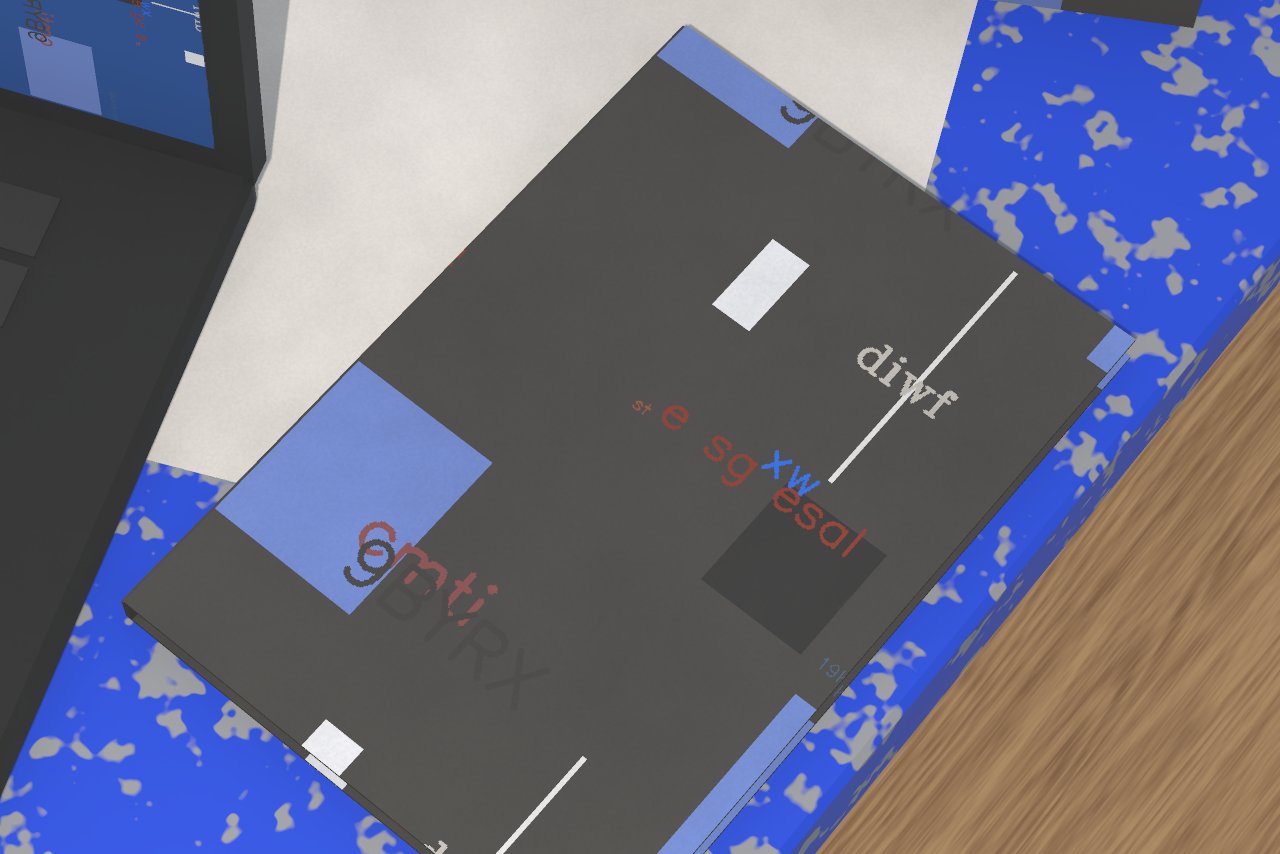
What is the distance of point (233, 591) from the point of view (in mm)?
727

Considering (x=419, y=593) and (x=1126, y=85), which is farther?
(x=1126, y=85)

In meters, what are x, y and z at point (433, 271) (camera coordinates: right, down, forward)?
(-0.048, -0.036, 0.773)

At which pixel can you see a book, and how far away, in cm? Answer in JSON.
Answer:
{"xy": [632, 480], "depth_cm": 73.9}

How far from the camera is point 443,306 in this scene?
29.86 inches

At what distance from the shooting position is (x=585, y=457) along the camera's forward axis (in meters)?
0.74

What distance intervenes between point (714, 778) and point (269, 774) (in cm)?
9.6

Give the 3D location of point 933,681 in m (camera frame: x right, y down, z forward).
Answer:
(0.065, 0.056, 0.735)

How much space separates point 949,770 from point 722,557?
755mm

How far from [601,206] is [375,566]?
4.07 inches

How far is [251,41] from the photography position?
73.6cm

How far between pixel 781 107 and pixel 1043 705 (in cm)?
74.1

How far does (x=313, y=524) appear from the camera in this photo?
73.4cm

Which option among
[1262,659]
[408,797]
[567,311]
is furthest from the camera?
[1262,659]

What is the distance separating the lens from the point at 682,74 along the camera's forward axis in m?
0.79

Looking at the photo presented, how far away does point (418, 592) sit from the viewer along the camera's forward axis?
72.7 centimetres

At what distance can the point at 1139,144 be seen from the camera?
790 mm

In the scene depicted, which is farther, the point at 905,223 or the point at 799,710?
the point at 905,223
